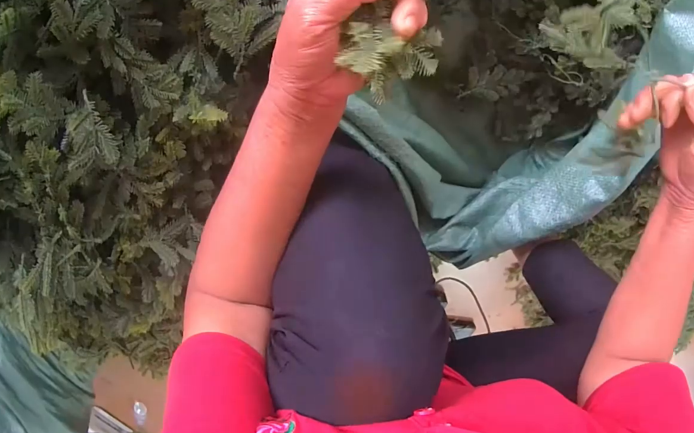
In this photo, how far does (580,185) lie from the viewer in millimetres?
414

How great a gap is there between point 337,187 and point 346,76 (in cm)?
11.2

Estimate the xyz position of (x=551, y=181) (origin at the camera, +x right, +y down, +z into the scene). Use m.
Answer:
(0.285, -0.049, 0.454)

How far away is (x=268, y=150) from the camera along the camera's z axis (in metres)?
0.246

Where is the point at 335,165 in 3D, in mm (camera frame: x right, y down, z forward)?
(-12, -46, 337)

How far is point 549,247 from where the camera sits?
488 mm

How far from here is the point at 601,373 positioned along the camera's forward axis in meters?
0.276

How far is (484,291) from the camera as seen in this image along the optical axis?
2.788 feet

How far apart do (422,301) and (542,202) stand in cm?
32.4

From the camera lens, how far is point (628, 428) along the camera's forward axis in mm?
174

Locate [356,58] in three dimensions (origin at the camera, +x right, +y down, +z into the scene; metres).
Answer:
(0.002, -0.081, 0.179)

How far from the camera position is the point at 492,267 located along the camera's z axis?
810 millimetres

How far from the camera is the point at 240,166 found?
0.261 meters

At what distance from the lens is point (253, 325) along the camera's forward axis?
0.276 metres
